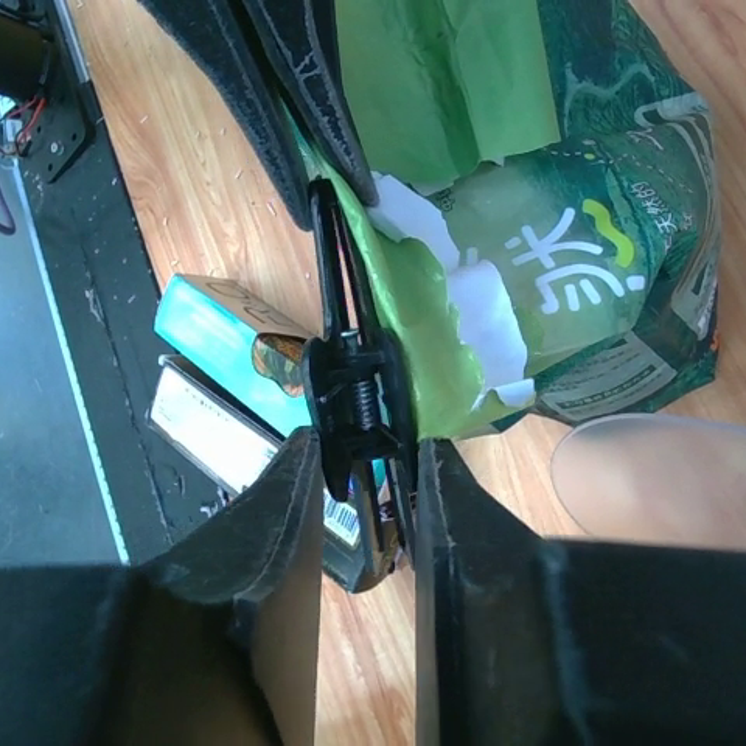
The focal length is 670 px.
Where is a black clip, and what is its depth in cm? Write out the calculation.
Position in the image: (352, 364)
Opposite edges: (305, 379), (401, 359)
Size in the image = sqrt((401 - 305)**2 + (379 - 359)**2) = 98 px
Actual size ~ 2.1 cm
Distance from the camera = focal length * actual size / size in the image = 670 * 2.1 / 98 = 14.4 cm
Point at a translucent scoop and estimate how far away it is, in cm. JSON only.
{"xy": [667, 481], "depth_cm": 28.6}
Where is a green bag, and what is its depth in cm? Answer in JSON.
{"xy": [540, 232], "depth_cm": 17.5}
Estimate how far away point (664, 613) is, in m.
0.032
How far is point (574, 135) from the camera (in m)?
0.193
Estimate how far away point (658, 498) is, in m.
0.288
